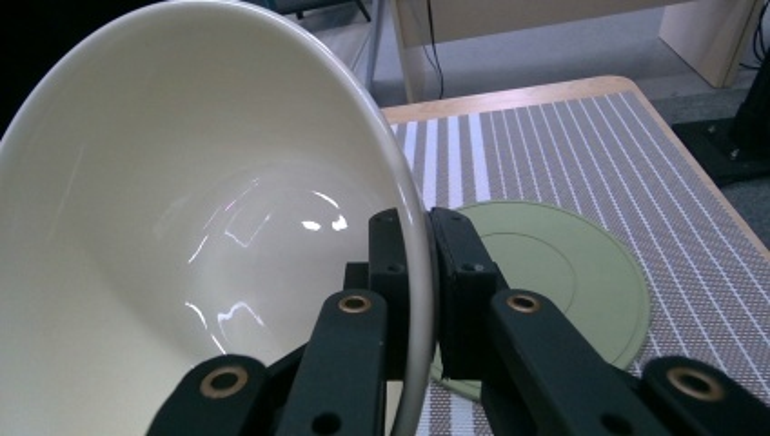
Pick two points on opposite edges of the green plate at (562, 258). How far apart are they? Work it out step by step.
True size ≈ 13.9 cm
Edges: (485, 202), (647, 327)
Size in pixels = √((647 − 485)² + (327 − 202)²) = 205 px
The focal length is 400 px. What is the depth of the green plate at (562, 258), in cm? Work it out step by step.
Depth = focal length × true size / size in pixels = 400 × 13.9 / 205 = 27.1 cm
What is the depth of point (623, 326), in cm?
21.9
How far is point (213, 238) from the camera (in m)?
0.171
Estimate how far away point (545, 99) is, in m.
0.424
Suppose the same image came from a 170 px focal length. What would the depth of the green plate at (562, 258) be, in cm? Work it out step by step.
Depth = focal length × true size / size in pixels = 170 × 13.9 / 205 = 11.5 cm
